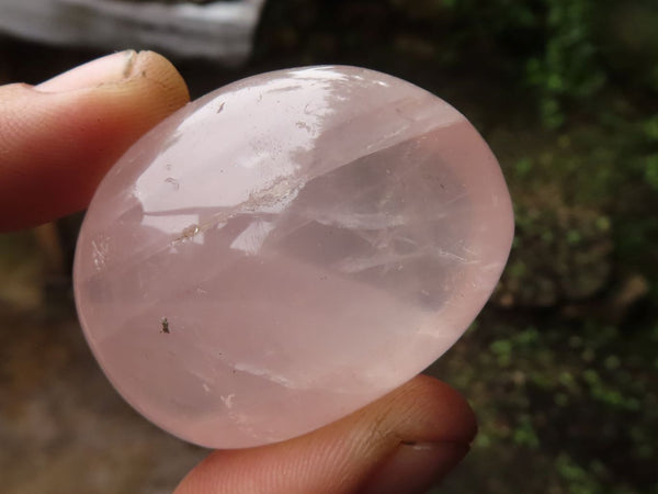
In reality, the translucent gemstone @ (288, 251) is 3.8 centimeters wide.
